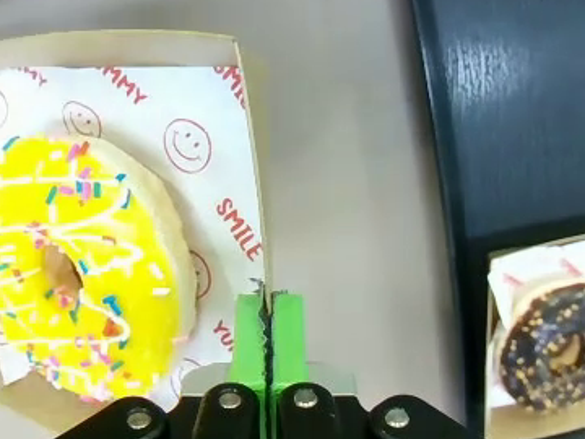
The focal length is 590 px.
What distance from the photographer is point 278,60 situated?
0.335 metres

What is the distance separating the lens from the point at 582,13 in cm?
32.2

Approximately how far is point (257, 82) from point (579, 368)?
280 mm

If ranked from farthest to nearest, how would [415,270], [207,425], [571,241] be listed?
1. [415,270]
2. [571,241]
3. [207,425]

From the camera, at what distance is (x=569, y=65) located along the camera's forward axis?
1.085 ft

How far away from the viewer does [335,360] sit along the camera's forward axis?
0.393 m

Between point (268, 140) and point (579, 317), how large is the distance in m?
0.228

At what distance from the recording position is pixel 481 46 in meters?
0.328

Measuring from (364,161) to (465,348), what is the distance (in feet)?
0.464

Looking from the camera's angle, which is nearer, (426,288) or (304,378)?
(304,378)

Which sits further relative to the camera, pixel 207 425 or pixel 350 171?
pixel 350 171

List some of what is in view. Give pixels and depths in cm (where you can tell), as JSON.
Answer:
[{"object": "yellow donut", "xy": [75, 264]}, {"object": "cardboard box", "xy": [225, 78]}, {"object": "chocolate donut", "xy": [561, 342], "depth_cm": 34.9}]

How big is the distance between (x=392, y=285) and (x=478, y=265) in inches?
2.25

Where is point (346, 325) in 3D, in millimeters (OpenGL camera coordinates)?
(36, -71, -385)

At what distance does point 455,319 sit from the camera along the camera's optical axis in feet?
1.224

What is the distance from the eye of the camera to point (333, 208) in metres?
0.362

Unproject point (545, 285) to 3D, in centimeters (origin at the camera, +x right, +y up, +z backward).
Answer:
(15.6, -4.3, -34.2)

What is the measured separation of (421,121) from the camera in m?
0.346
